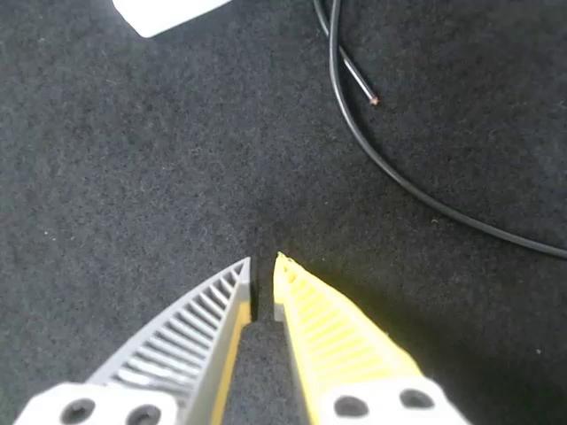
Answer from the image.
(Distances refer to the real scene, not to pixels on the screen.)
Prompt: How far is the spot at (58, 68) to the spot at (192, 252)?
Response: Around 9.1 centimeters

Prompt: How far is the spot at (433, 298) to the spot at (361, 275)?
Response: Around 2.3 centimeters

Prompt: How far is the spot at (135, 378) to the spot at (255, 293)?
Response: Around 5.6 centimeters

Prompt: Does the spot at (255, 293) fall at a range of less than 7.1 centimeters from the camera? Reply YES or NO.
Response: NO

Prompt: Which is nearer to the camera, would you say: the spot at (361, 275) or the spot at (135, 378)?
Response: The spot at (135, 378)

